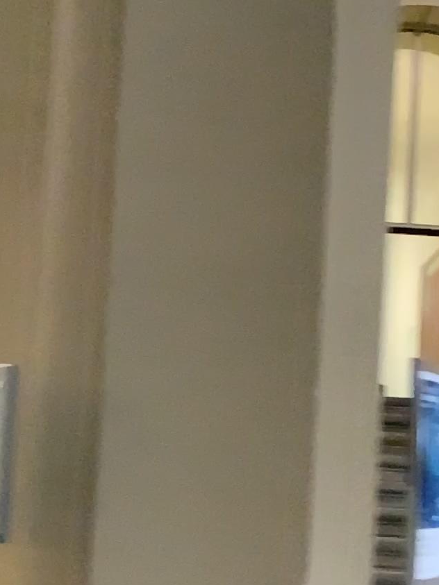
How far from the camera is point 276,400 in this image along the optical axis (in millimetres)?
2712

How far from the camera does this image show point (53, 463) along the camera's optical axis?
9.30ft

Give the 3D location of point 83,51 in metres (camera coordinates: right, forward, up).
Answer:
(-0.35, 3.01, 0.63)

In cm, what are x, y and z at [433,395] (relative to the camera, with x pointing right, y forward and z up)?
(63, 321, -30)

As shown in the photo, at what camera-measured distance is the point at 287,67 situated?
2855 millimetres

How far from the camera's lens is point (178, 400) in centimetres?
272

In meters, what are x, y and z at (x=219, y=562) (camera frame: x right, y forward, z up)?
(0.00, 2.65, -0.65)

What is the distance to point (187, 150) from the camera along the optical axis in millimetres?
2824

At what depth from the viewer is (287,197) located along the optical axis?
2.80m

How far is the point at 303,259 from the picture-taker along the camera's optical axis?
2.77m

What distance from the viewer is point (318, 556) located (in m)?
2.70

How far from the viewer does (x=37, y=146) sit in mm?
3197
